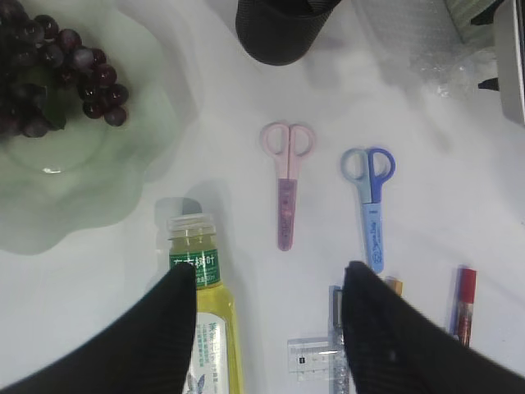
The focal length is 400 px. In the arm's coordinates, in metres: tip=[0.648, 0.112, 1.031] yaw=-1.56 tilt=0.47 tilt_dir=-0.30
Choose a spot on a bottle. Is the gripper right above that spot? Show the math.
Bottle: at (216, 371)
Where the gripper would land: (224, 239)
Gap right in the image ≈ -0.008 m
Gap up in the image ≈ -0.096 m
Image right, in the arm's axes = (cos(yaw), sin(yaw)) = (cos(-1.56), sin(-1.56)) = (0.011, -1.000)
Image up, in the arm's axes = (-sin(yaw), cos(yaw)) = (1.000, 0.011)
Move = gap right × image right + gap up × image up = -0.008 × (0.011, -1.000) + (-0.096) × (1.000, 0.011) = (-0.096, 0.007) m
Target = tip + move = (0.648, 0.112) + (-0.096, 0.007) = (0.552, 0.119) m
Distance to move = √((-0.096)² + 0.007²) = 0.096 m
Lined up (within 0.02 m)? 0.096 ≥ 0.02, so no
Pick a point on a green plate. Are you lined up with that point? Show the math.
Green plate: at (75, 178)
Where the gripper would land: (224, 239)
Gap right in the image ≈ -0.132 m
Gap up in the image ≈ 0.054 m
Image right, in the arm's axes = (cos(yaw), sin(yaw)) = (cos(-1.56), sin(-1.56)) = (0.011, -1.000)
Image up, in the arm's axes = (-sin(yaw), cos(yaw)) = (1.000, 0.011)
Move = gap right × image right + gap up × image up = -0.132 × (0.011, -1.000) + 0.054 × (1.000, 0.011) = (0.053, 0.133) m
Target = tip + move = (0.648, 0.112) + (0.053, 0.133) = (0.701, 0.245) m
Distance to move = √(0.053² + 0.133²) = 0.143 m
Lined up (within 0.02 m)? 0.143 ≥ 0.02, so no
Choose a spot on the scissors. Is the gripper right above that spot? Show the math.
Scissors: at (369, 182)
Where the gripper would land: (224, 239)
Gap right in the image ≈ 0.143 m
Gap up in the image ≈ 0.055 m
Image right, in the arm's axes = (cos(yaw), sin(yaw)) = (cos(-1.56), sin(-1.56)) = (0.011, -1.000)
Image up, in the arm's axes = (-sin(yaw), cos(yaw)) = (1.000, 0.011)
Move = gap right × image right + gap up × image up = 0.143 × (0.011, -1.000) + 0.055 × (1.000, 0.011) = (0.057, -0.142) m
Target = tip + move = (0.648, 0.112) + (0.057, -0.142) = (0.705, -0.030) m
Distance to move = √(0.057² + (-0.142)²) = 0.153 m
Lined up (within 0.02 m)? 0.153 ≥ 0.02, so no
